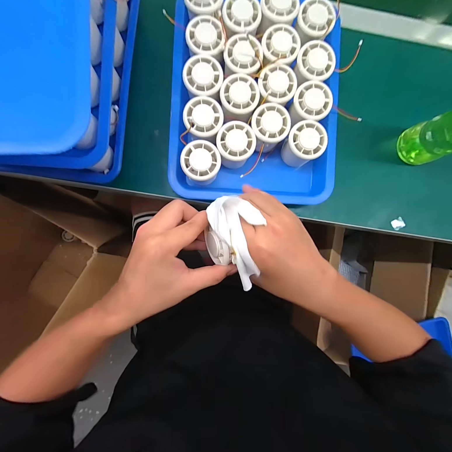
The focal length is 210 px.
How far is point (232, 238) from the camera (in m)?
0.200
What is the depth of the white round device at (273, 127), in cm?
32.5
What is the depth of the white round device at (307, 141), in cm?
32.9
